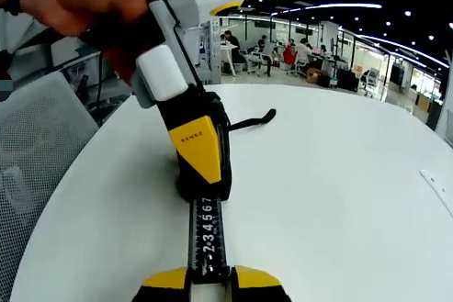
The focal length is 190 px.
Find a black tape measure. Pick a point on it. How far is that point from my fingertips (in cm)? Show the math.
Where the fingertips would meet: pixel (219, 265), depth ~ 12.5 cm
Black tape measure: pixel (209, 268), depth ~ 11.1 cm
Ahead = object depth - fingertip depth = 11.1 - 12.5 = -1.4 cm
Right of the fingertips ~ -0.7 cm
Down from the fingertips ~ -0.5 cm
Straight-line distance = sqrt(ahead**2 + right**2 + down**2) = sqrt((-1.4)**2 + (-0.7)**2 + (-0.5)**2) = 1.6 cm
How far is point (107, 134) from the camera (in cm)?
30.5
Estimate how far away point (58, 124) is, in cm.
24.6
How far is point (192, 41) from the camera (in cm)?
93.2
